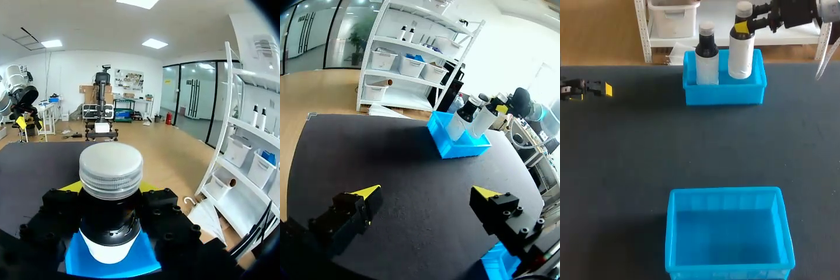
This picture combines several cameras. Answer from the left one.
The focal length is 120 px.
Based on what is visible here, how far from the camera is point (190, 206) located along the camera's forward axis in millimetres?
1185

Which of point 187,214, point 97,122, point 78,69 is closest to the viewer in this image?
point 187,214

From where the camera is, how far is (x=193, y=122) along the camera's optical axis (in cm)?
362.9

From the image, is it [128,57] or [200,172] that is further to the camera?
[128,57]

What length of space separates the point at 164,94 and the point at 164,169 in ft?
12.513

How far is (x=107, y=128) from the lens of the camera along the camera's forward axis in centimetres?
249.0

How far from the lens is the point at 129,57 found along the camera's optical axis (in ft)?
12.778

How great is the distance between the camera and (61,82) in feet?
10.506

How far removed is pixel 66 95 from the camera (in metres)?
3.435

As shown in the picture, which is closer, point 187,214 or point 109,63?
point 187,214

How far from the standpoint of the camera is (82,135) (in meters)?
2.568

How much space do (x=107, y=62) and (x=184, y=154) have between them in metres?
3.827

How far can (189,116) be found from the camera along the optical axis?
12.388ft

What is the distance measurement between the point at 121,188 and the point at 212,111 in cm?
359.8

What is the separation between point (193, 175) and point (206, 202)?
71.3cm

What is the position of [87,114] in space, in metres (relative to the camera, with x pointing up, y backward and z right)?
(0.742, -3.292, -1.493)

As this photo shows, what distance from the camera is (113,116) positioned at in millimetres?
3884

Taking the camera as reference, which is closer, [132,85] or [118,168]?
[118,168]

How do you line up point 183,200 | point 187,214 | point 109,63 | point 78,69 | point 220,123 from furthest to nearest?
point 109,63 → point 78,69 → point 220,123 → point 183,200 → point 187,214

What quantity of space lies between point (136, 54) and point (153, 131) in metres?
3.053

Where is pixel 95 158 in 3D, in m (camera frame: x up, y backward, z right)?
(-0.013, -0.077, -0.028)

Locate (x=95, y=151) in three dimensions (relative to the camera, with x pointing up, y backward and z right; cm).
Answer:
(-0.8, -8.4, -3.1)

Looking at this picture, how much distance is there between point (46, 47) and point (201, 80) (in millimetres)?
4925
